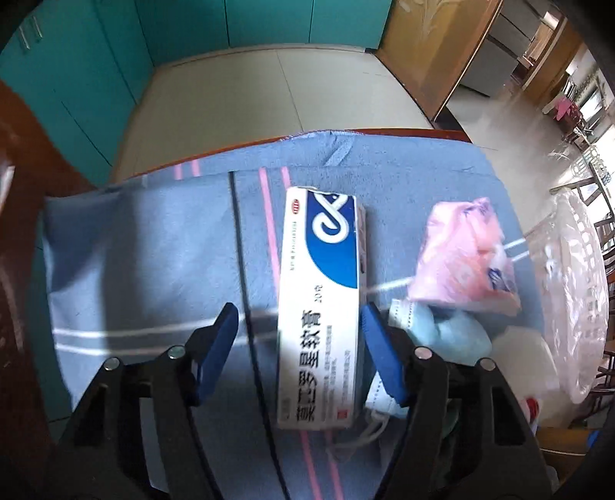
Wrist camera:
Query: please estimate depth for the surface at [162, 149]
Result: Around 67.1 cm.
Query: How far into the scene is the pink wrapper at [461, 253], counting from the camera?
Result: Looks like 8.7 cm.
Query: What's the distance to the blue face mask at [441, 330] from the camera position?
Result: 9.1 cm.
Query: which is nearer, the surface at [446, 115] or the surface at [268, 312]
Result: The surface at [268, 312], I think.
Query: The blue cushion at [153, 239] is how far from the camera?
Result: Approximately 13.8 cm.
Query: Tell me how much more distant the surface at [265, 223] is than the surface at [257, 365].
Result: 2.2 cm farther.
